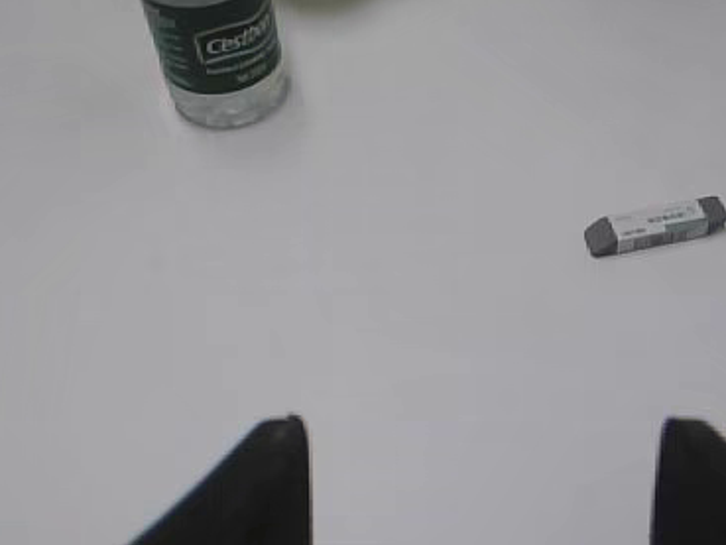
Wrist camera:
- Between pixel 148,252 and pixel 10,488, how far is it (metres)? Reply in plain English.
- The distance is about 0.115 m.
- Is pixel 10,488 or is pixel 160,42 the farther one from the camera? Reply in plain English.
- It would be pixel 160,42.
- From where the camera is, is pixel 111,150 the more distant one compared to pixel 579,473? Reply YES or NO.
- YES
- Out of pixel 148,252 and pixel 614,18, which is closer in? Reply in plain English.
- Looks like pixel 148,252.
- Estimate the distance from the camera to pixel 319,36. Measure in metres. Reply in plain English.
- Roughly 0.531 m.
- What's the as-the-crow-flies distance from pixel 579,473 to pixel 614,18 (metres)? Reply in plain English.
- Roughly 0.278 m.
